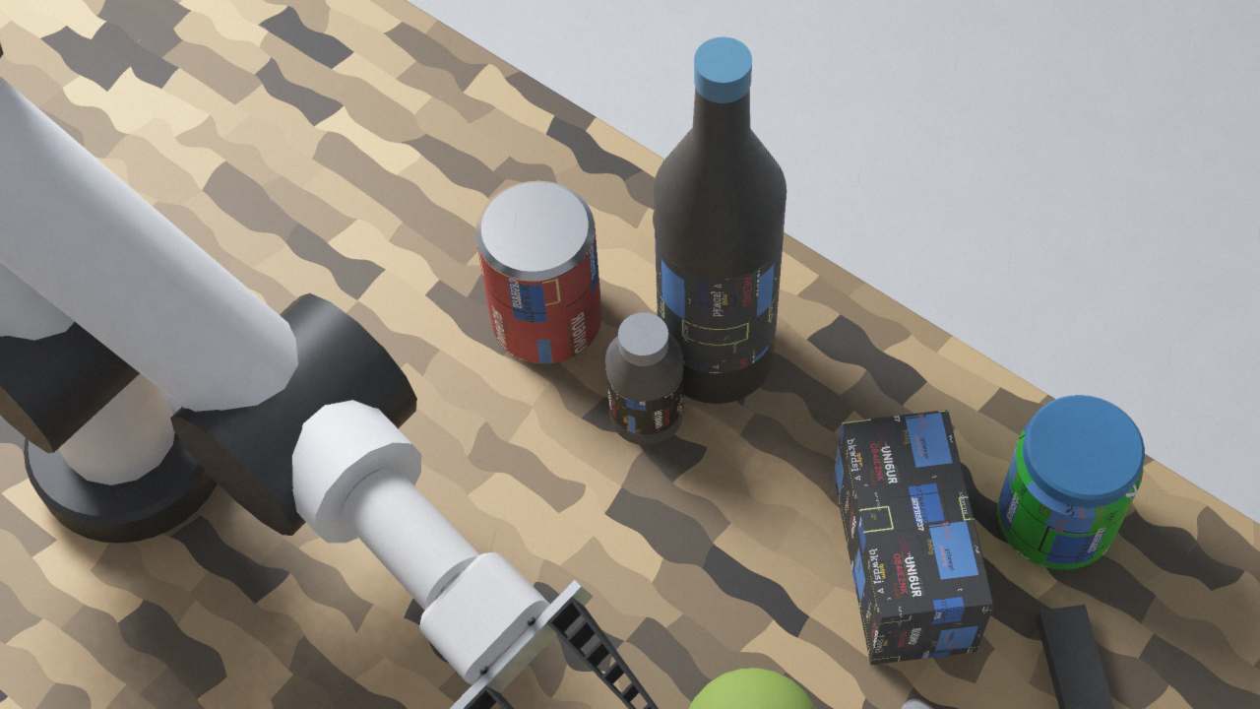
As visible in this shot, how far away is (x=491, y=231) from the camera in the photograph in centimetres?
111.7

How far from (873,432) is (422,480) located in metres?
0.29

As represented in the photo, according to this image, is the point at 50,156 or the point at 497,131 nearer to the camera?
the point at 50,156

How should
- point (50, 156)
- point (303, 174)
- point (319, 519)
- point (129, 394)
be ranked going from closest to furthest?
point (50, 156), point (319, 519), point (129, 394), point (303, 174)

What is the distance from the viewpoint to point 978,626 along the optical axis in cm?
105.0

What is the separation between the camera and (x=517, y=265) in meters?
1.10

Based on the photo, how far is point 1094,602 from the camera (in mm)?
1102

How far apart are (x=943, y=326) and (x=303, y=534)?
106.7 centimetres

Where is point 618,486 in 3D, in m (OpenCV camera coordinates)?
(-0.007, 0.084, 1.150)

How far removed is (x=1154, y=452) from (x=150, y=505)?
3.936 ft

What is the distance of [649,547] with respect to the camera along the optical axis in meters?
1.13

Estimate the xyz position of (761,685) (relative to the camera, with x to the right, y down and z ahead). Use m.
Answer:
(0.073, 0.184, 1.008)

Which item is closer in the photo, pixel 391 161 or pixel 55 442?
pixel 55 442

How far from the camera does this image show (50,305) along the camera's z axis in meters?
0.98

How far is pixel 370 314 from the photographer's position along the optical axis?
1219mm

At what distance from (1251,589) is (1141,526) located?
7.4cm

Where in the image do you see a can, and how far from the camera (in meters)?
[540, 271], 1.102 meters

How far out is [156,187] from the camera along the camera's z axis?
127.7 centimetres
